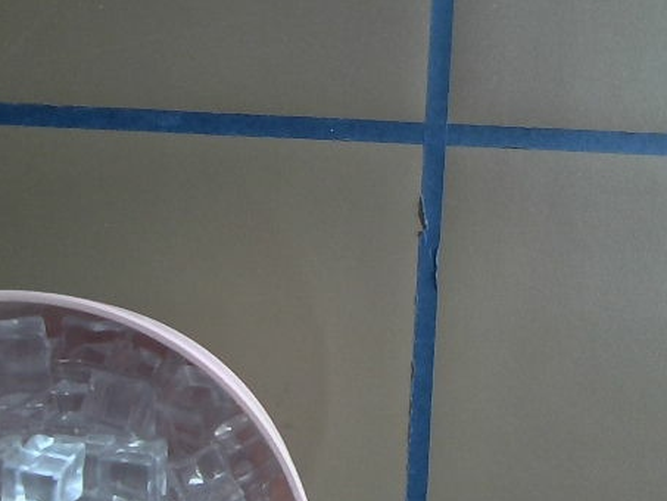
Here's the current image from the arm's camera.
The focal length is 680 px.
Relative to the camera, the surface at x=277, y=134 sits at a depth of 31.5 cm.
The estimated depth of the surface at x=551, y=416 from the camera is 32.0 cm.
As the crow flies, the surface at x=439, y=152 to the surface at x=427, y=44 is 4.9 cm.
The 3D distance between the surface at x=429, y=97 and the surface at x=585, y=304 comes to 12.1 cm.
